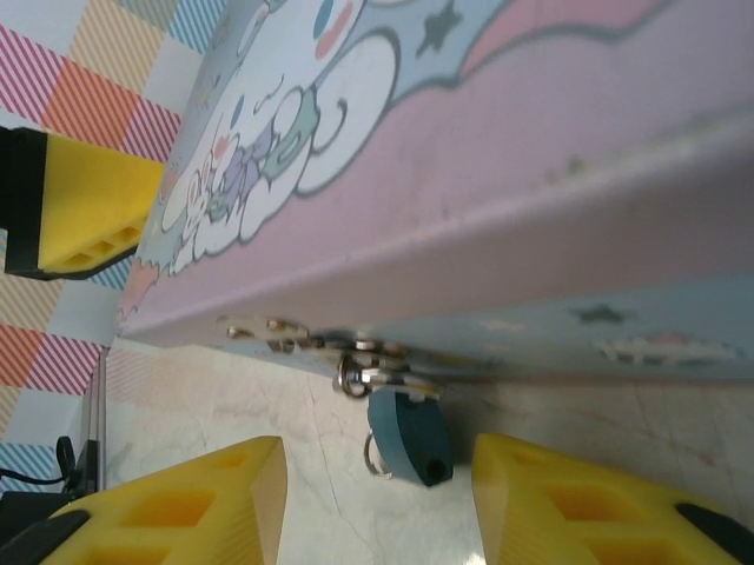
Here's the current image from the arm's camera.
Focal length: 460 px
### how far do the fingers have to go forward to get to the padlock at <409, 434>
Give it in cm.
0.9 centimeters

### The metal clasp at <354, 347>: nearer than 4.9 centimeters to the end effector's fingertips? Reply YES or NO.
YES

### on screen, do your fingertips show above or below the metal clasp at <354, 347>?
below

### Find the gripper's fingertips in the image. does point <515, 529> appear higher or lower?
lower

